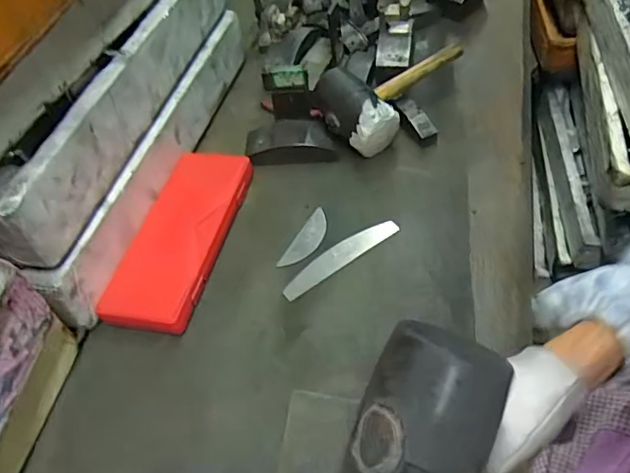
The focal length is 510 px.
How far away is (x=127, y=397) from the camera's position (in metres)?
0.516

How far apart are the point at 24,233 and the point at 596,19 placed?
1.040m

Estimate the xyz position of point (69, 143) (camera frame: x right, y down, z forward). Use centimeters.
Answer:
(-23.4, -8.9, 49.7)

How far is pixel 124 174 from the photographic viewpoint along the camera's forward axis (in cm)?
59.1

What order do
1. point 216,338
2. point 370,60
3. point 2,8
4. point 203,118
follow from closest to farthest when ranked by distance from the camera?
point 2,8 → point 216,338 → point 203,118 → point 370,60

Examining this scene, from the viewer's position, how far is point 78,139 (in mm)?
507

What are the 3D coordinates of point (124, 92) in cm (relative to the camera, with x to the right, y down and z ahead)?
(-21.0, -15.8, 57.2)

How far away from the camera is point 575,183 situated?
1110 mm

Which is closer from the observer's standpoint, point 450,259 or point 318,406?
point 318,406

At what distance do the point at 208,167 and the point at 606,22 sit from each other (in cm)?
76.4

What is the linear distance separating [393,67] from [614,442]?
570 millimetres

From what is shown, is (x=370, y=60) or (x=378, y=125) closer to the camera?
(x=378, y=125)

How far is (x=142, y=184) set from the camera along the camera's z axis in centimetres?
63.1

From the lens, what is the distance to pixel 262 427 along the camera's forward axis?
1.567 ft

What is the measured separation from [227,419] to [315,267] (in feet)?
0.630

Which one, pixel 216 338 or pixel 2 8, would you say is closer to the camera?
pixel 2 8

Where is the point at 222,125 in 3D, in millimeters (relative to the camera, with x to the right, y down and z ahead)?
(-135, -161, 753)

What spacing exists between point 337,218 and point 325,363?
0.200 metres

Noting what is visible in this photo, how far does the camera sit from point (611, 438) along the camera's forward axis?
18.07 inches

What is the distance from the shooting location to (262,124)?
74.8 centimetres

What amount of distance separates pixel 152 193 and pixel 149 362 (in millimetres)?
217

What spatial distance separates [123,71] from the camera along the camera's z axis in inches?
22.30

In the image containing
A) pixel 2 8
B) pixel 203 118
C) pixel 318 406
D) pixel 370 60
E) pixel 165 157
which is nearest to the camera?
pixel 2 8
